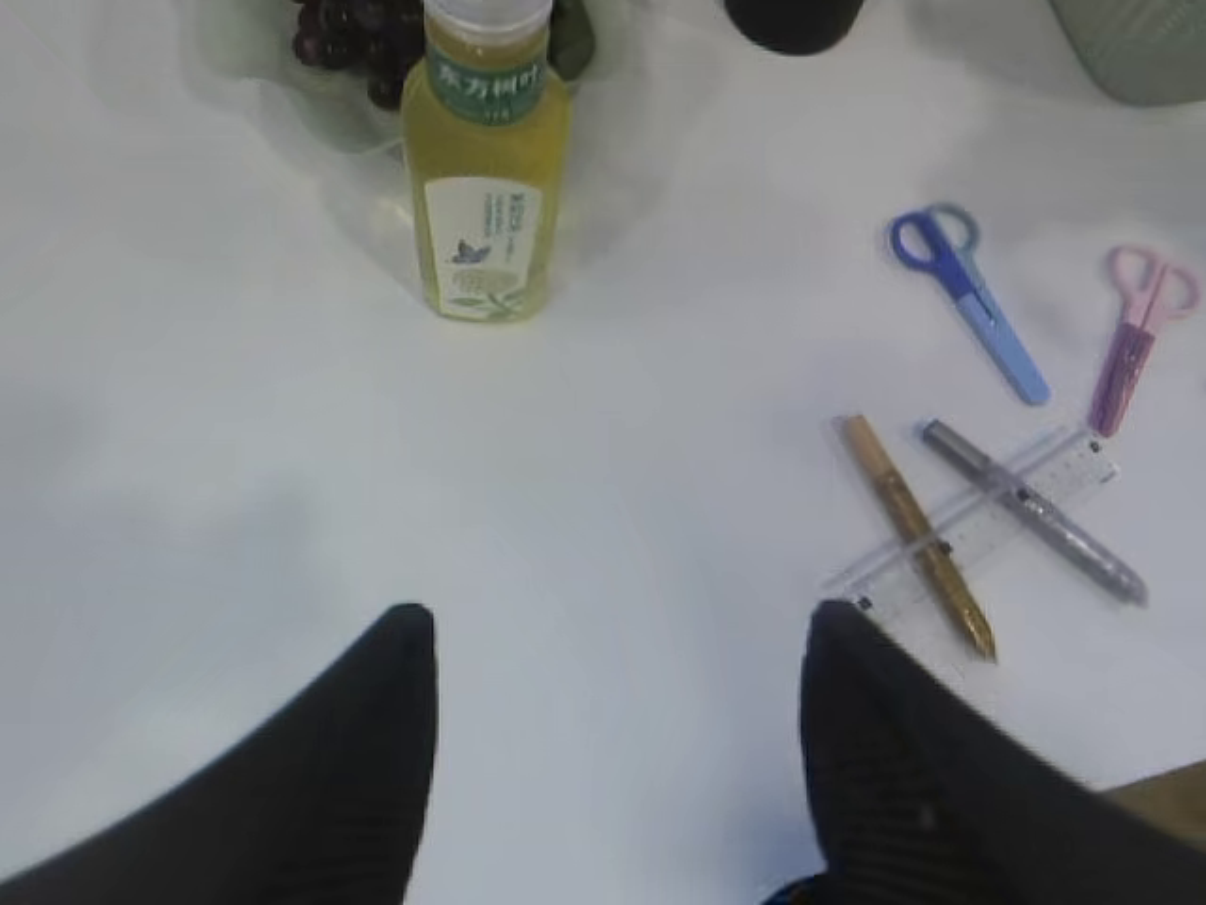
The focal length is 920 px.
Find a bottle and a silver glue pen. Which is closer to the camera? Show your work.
Bottle: pixel (483, 98), depth ≈ 30.8 cm
Silver glue pen: pixel (1010, 491), depth ≈ 45.4 cm
Depths: 30.8 < 45.4
Closer: bottle
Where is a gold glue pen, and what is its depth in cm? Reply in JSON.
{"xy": [935, 564], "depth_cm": 43.4}
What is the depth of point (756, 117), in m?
0.518
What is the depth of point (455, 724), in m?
0.390
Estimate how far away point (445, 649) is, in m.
0.400
